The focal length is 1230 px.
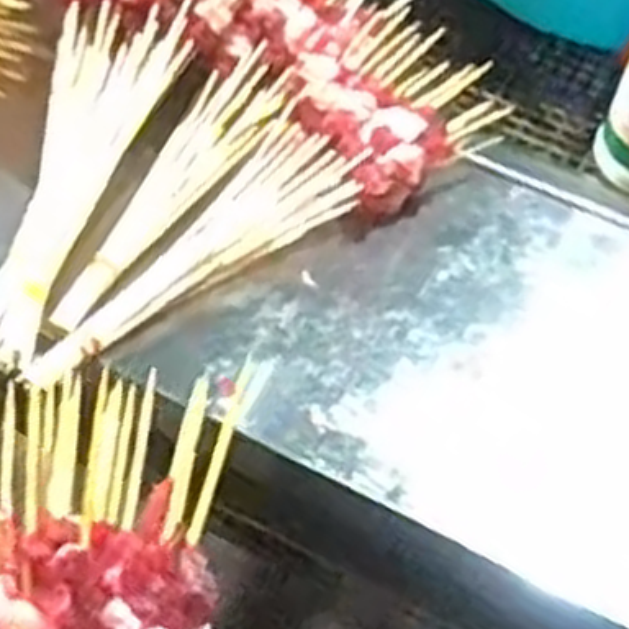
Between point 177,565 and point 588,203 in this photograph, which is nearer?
point 177,565

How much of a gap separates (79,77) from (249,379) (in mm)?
185

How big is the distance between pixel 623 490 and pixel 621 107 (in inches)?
9.04

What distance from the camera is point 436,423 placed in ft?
2.009

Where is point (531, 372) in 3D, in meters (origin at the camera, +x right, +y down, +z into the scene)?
(0.112, 0.030, 0.641)

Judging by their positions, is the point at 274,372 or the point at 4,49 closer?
the point at 274,372

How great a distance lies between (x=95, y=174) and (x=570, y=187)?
27.2 cm

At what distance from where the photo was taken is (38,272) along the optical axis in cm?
61.9

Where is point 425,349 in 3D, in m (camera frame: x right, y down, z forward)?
(0.057, 0.018, 0.641)

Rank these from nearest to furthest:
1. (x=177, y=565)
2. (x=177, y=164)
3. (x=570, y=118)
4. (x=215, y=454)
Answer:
1. (x=177, y=565)
2. (x=215, y=454)
3. (x=177, y=164)
4. (x=570, y=118)

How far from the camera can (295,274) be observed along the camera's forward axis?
2.159 ft

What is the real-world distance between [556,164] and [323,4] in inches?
6.55

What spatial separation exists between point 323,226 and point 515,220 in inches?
4.25

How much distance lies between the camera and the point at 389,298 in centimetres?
65.8

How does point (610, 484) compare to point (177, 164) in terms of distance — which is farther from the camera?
point (177, 164)

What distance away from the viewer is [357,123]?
0.668 m

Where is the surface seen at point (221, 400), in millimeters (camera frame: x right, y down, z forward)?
(-46, 43, 609)

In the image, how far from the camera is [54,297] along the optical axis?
2.022 feet

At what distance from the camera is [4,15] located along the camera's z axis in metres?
0.718

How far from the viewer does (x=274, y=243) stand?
26.21 inches

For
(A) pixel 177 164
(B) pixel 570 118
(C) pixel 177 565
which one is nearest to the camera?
(C) pixel 177 565

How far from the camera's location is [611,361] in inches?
25.67

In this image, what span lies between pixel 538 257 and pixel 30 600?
0.449 m
